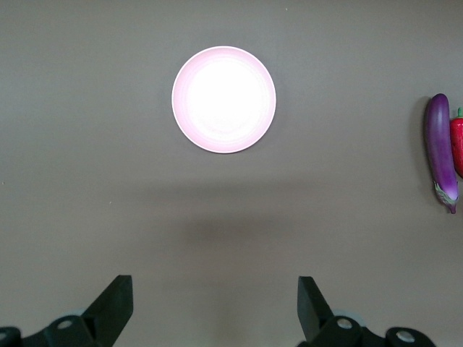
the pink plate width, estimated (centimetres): 19.5
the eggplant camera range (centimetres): 52.9
